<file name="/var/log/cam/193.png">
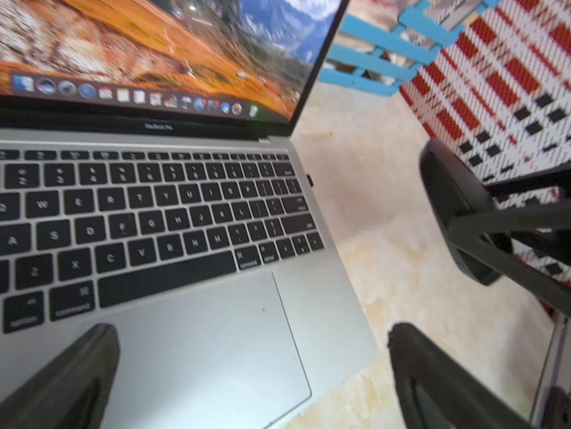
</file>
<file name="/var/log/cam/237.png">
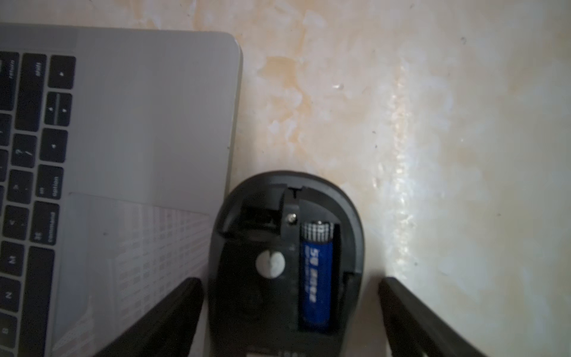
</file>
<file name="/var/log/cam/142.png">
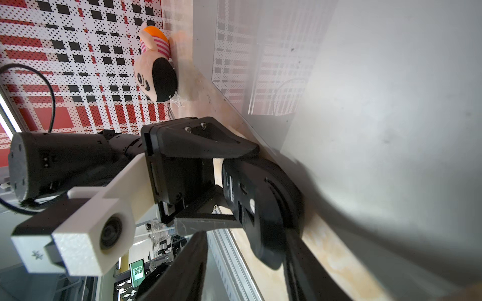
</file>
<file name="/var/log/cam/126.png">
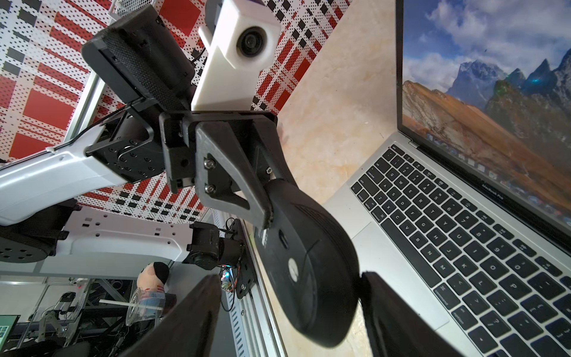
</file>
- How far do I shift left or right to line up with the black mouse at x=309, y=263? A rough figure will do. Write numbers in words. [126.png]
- right one centimetre
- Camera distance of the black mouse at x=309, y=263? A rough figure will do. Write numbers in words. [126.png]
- nine centimetres
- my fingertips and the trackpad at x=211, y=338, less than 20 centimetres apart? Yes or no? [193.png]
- yes
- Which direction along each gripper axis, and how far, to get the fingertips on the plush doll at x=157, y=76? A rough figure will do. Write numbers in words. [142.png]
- left twenty-one centimetres, up five centimetres, forward thirty-six centimetres
